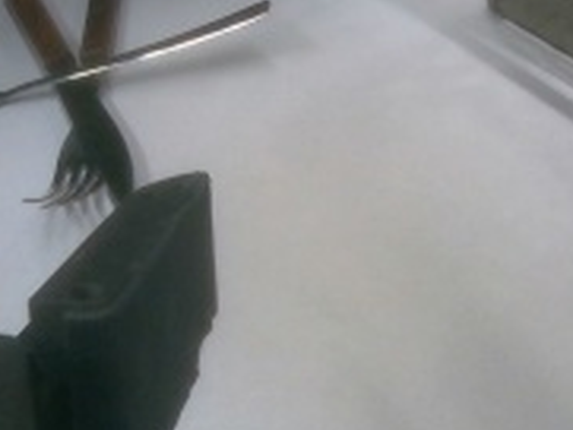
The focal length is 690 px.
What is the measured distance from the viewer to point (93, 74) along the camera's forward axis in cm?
31.5

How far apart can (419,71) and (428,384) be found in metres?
0.136

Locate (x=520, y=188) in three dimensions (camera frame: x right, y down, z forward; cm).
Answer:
(8.0, -0.9, 22.7)

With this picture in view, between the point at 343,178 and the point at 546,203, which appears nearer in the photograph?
the point at 546,203

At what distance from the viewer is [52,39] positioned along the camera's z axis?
339 mm

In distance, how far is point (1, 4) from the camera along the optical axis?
0.382m

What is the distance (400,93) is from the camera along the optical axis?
0.886 feet

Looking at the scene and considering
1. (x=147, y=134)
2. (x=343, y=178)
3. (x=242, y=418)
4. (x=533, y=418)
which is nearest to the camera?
(x=533, y=418)

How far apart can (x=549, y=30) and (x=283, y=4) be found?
0.129m

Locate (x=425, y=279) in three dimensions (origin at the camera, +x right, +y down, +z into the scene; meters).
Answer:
(0.044, 0.020, 0.214)

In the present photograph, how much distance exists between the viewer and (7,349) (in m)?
0.070

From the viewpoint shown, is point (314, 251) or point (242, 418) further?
point (314, 251)

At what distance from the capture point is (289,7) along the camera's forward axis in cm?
32.4

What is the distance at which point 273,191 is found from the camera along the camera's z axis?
0.829ft

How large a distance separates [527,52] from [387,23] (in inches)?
2.55

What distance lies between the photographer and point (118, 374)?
0.070 metres

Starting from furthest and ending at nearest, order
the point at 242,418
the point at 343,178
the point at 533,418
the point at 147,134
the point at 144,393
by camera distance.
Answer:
the point at 147,134
the point at 343,178
the point at 242,418
the point at 533,418
the point at 144,393

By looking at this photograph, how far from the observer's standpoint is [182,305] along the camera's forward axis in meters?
0.087

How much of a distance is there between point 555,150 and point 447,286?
6.7 cm

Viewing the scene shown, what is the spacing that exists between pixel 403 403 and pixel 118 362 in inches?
5.37

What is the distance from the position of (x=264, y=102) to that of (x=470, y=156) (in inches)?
3.55

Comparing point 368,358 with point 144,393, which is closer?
point 144,393

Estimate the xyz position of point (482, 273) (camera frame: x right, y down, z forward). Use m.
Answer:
(0.061, 0.018, 0.210)
